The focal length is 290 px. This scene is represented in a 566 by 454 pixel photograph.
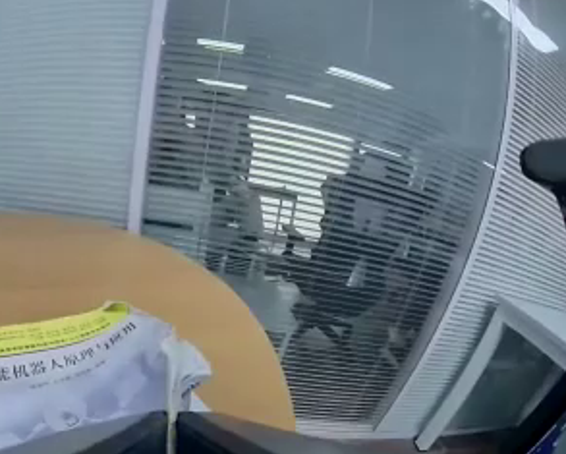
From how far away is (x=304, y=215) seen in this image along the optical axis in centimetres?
85.7

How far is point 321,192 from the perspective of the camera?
2.803 ft

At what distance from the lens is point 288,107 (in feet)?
2.559

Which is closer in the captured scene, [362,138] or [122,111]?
[122,111]

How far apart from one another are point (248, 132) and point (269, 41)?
246 millimetres

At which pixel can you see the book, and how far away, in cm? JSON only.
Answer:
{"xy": [37, 385], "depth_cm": 14.2}

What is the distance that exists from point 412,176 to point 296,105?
1.325ft

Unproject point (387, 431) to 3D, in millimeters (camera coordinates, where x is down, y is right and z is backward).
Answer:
(874, 532, -1174)

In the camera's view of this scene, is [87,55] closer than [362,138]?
Yes

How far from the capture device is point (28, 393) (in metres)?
0.132

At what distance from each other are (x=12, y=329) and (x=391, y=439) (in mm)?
1545

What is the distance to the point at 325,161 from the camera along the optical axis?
0.838 m

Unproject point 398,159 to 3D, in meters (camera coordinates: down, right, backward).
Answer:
(-0.196, 0.340, -0.892)

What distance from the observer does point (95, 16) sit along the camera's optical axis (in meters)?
0.589

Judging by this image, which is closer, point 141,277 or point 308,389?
point 141,277

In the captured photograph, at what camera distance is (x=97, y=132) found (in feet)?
2.149

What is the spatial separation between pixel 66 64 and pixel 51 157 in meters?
0.262

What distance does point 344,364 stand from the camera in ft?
3.379
